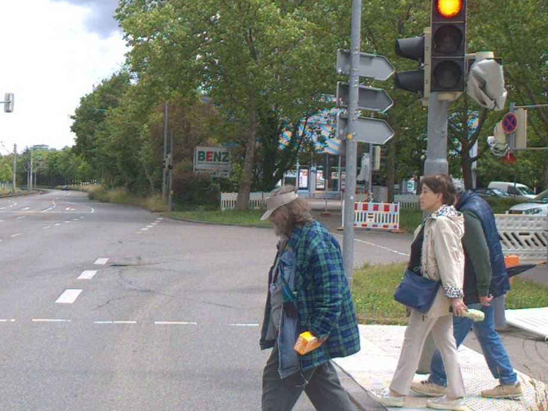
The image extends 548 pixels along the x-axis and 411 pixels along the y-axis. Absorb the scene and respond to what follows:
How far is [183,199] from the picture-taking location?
53.2m

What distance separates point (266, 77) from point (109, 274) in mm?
28350

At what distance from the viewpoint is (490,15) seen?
3502 centimetres

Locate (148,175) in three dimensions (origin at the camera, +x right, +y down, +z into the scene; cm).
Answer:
(-818, -190, 6215)

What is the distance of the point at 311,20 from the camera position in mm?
42642

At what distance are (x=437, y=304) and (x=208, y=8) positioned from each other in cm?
3631

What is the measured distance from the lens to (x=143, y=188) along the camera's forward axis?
6952cm

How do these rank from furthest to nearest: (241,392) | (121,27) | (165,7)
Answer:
(121,27), (165,7), (241,392)

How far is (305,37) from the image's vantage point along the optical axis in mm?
47006

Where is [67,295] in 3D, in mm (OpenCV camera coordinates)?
(-2856, 1193, 13063)

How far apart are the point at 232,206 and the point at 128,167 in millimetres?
25841

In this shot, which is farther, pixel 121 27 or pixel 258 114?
pixel 258 114

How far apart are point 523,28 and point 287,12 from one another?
38.4 feet

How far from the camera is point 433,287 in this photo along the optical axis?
21.9ft

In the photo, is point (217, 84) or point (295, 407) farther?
point (217, 84)

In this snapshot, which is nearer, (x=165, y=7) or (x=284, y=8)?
(x=165, y=7)

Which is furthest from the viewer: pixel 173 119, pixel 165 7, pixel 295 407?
pixel 173 119

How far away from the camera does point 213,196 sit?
53.8m

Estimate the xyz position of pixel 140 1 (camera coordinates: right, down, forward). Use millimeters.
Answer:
(-6158, -8962, 43614)

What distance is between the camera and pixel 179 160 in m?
58.0

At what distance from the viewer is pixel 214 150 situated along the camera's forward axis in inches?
2174

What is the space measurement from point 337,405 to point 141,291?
8453 mm

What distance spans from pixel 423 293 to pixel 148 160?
2226 inches
